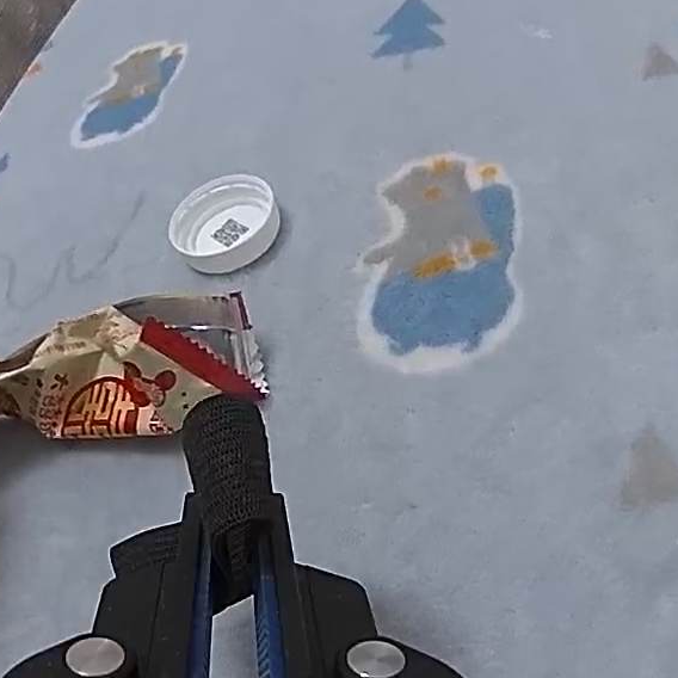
1. If the items were numbered upward starting from the bottom of the picture, which of the white cap near [221, 229] or the snack wrapper near [128, 369] gets the larger number?
(A) the snack wrapper (B) the white cap
(B)
2. If x were measured leftward from the right edge, which of the snack wrapper near [128, 369] and the image centre would have the higher x, the object or the centre?
(A) the centre (B) the object
(B)
3. If y increases upward from the bottom of the image, is the y of the snack wrapper near [128, 369] minus the y of the white cap near [221, 229] positive or negative?
(A) positive (B) negative
(B)
